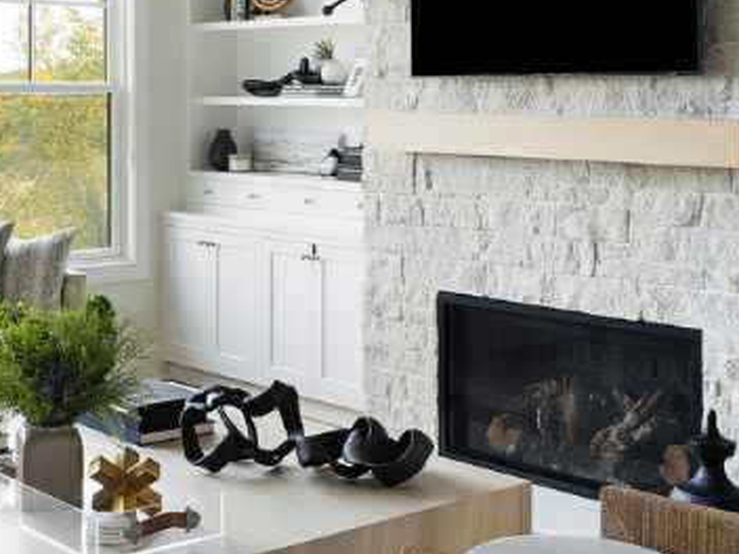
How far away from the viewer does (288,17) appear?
6455 mm

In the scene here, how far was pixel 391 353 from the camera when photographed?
5467mm

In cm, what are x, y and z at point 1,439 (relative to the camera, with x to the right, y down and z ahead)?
(-89, 40, 348)

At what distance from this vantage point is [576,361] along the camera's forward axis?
5.01 m

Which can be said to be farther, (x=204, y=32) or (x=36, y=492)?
(x=204, y=32)

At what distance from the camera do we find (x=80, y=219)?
6.51 m

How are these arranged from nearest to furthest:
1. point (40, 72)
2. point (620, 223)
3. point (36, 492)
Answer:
point (36, 492) < point (620, 223) < point (40, 72)

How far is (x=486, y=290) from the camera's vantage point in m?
5.12

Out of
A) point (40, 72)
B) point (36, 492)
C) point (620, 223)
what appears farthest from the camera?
point (40, 72)

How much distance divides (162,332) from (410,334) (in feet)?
5.77

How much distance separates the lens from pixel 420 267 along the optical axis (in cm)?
533

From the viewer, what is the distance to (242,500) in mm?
3237

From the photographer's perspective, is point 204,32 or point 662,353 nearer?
point 662,353

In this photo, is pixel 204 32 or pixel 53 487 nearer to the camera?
pixel 53 487

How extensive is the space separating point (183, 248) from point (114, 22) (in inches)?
42.6

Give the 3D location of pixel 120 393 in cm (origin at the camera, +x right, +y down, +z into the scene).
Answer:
(-54, 25, 315)

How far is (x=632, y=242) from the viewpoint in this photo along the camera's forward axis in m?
4.73

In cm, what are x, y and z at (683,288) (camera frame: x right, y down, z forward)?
(93, 3, 463)

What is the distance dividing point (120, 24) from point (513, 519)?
3847 millimetres

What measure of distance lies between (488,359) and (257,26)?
200cm

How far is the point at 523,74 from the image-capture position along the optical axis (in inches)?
194

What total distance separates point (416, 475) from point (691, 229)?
5.08 ft

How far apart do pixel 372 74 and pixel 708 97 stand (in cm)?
133
